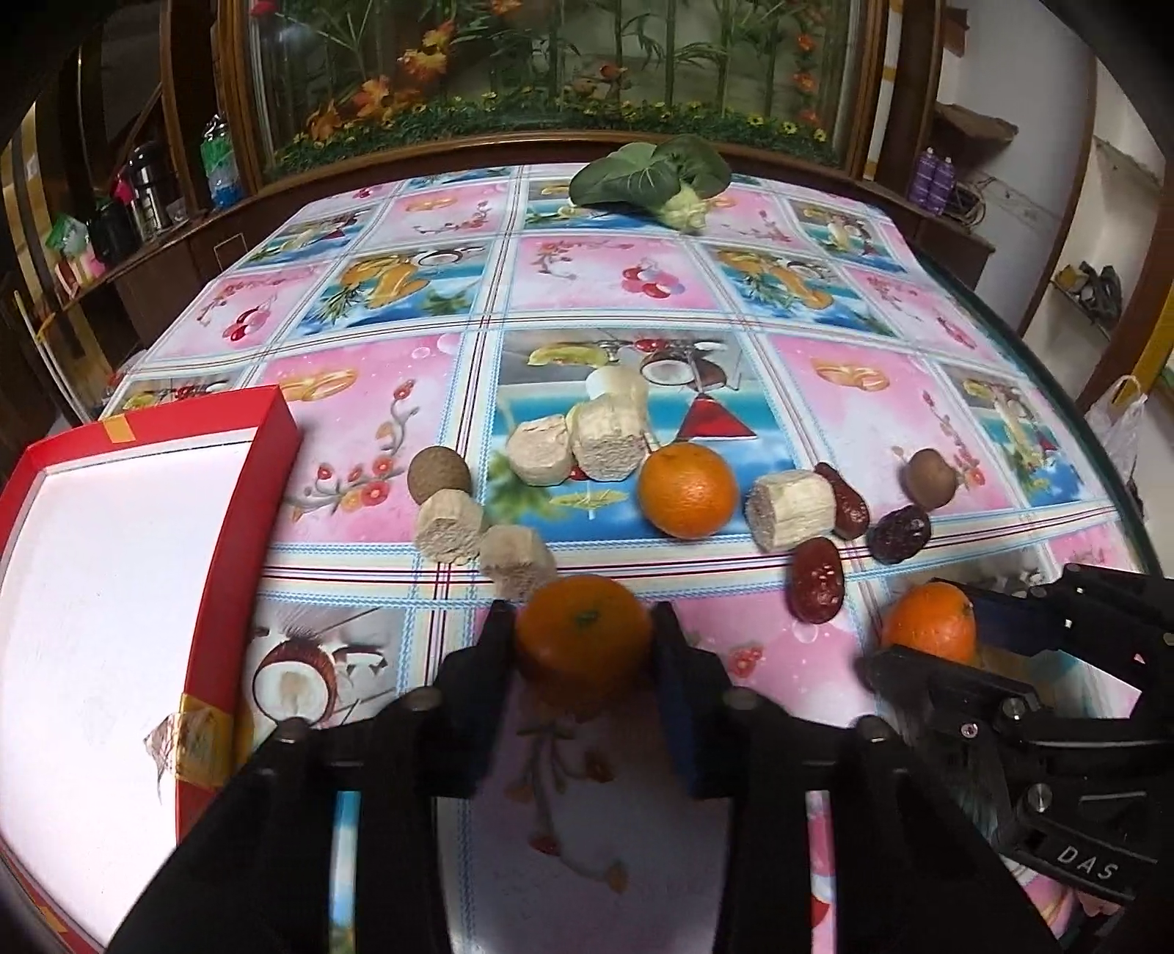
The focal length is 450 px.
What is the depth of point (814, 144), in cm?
88.6
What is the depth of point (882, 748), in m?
0.059
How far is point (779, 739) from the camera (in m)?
0.065
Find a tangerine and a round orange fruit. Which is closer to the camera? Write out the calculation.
Tangerine: pixel (580, 634), depth: about 10.3 cm
Round orange fruit: pixel (687, 492), depth: about 12.9 cm
Comparison: 10.3 < 12.9
Answer: tangerine
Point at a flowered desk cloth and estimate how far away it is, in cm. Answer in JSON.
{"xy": [450, 310], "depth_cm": 23.5}
